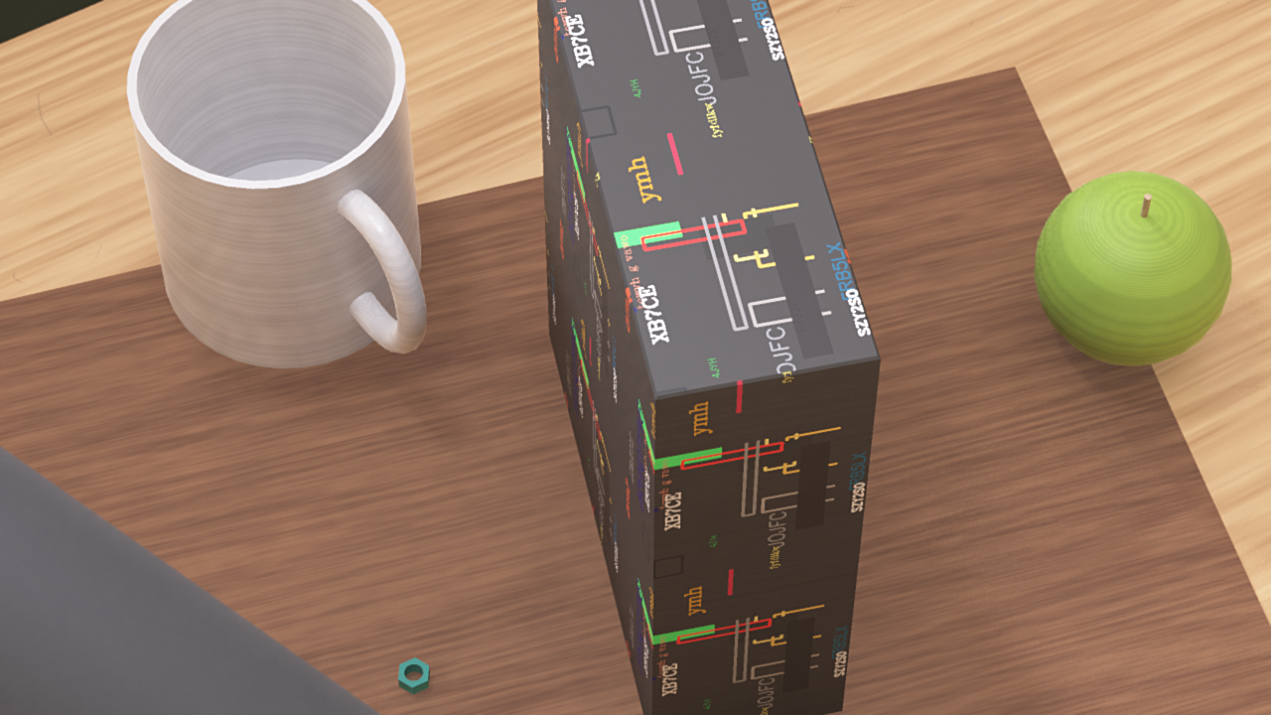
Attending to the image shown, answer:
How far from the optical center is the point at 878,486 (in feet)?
3.72

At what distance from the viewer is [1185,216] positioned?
1124 mm

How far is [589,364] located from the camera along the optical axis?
1058 millimetres

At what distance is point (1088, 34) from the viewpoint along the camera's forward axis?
1249 mm

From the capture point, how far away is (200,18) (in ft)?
3.71

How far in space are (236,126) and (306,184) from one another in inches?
4.50

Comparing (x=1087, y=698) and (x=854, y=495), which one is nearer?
(x=854, y=495)

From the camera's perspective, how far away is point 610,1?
988mm

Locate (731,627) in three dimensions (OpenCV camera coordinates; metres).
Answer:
(0.029, 0.082, 1.024)

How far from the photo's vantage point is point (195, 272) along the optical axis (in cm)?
113.0

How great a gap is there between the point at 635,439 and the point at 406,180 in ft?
0.64

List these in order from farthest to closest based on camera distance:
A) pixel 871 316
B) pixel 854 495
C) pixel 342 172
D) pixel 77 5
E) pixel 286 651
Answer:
pixel 77 5 → pixel 871 316 → pixel 342 172 → pixel 854 495 → pixel 286 651

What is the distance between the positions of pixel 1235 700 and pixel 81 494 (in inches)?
15.34

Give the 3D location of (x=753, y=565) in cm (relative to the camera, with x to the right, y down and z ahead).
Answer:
(3.5, 6.2, 99.6)

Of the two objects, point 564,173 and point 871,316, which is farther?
point 871,316

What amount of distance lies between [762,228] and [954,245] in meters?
0.26

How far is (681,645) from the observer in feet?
3.37
